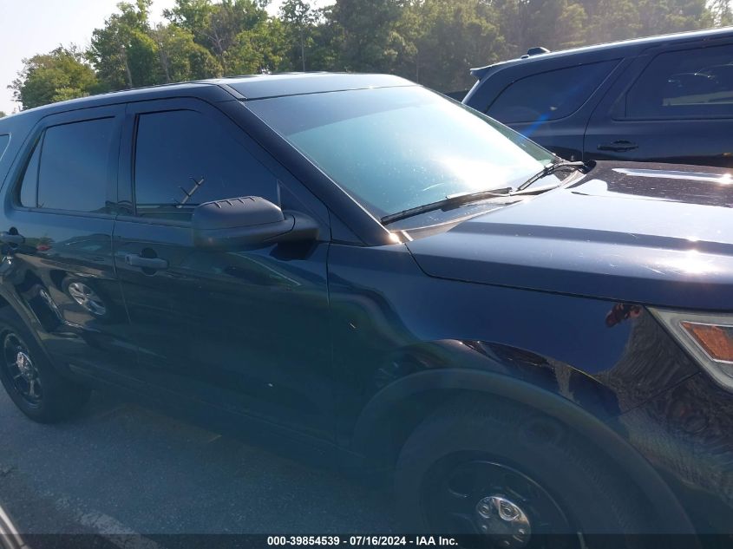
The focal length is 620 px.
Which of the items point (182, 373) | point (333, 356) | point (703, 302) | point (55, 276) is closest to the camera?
point (703, 302)

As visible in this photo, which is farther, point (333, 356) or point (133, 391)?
point (133, 391)

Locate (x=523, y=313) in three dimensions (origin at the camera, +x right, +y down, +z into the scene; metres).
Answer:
(0.45, 0.11, 1.76)

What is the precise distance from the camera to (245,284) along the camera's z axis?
234 cm

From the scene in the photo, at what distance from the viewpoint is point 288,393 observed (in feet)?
7.70

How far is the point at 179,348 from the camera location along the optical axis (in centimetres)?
267

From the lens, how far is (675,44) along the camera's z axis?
4098 mm

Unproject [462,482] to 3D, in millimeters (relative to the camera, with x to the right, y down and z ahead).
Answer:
(315, 682, 2035)

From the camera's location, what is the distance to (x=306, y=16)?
4244 centimetres

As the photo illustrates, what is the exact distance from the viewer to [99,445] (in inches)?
140

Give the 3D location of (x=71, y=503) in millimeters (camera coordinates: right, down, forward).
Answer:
(-1441, 1119, 3037)

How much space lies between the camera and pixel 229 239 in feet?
6.80

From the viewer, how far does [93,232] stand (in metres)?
2.97

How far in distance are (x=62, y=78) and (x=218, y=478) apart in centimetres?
5085

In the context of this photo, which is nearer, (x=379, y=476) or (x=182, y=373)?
(x=379, y=476)

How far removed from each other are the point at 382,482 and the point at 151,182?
5.39 feet

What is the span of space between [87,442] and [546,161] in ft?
9.76

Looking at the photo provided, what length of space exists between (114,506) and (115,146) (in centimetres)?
172

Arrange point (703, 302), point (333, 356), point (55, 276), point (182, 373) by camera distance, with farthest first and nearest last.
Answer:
point (55, 276)
point (182, 373)
point (333, 356)
point (703, 302)

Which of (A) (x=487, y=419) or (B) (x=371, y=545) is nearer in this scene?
(A) (x=487, y=419)

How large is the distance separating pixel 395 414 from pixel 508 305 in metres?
0.58

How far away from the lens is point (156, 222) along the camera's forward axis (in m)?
2.70

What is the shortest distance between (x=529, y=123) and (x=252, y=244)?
315 centimetres
